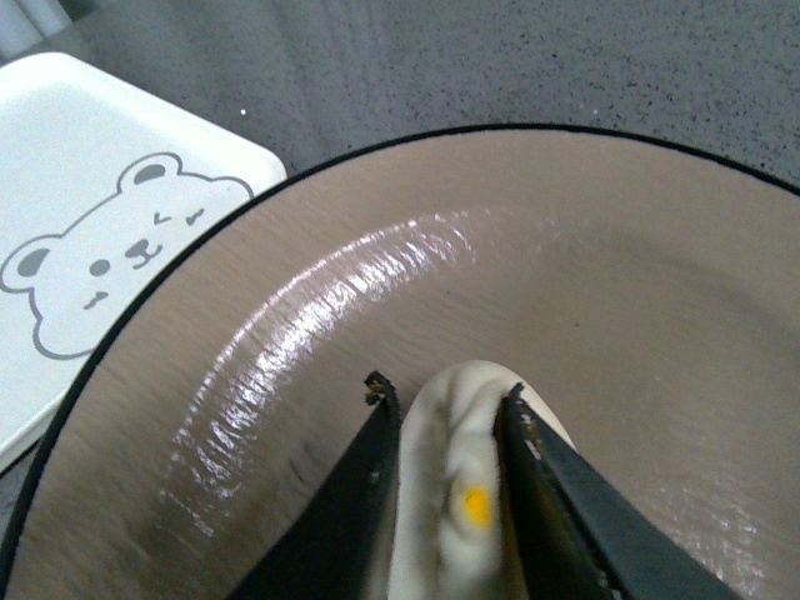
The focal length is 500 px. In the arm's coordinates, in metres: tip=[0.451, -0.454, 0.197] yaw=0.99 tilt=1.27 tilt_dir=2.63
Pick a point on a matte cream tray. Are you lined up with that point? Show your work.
Matte cream tray: at (114, 164)
Spot straight below the gripper: (443, 412)
Error right in the picture: about -0.180 m
Error up in the picture: about 0.193 m
Picture right, in the arm's axes = (cos(yaw), sin(yaw)) = (cos(0.99), sin(0.99)) = (0.549, 0.836)
Picture up, in the arm's axes = (-sin(yaw), cos(yaw)) = (-0.836, 0.549)
Move = error right * picture right + error up * picture up = -0.180 * (0.549, 0.836) + 0.193 * (-0.836, 0.549) = (-0.260, -0.045) m
Target = tip + move = (0.451, -0.454) + (-0.260, -0.045) = (0.191, -0.499) m
Length of the move = sqrt((-0.260)^2 + (-0.045)^2) = 0.264 m
Lined up (within 0.02 m)? 0.264 >= 0.02, so no
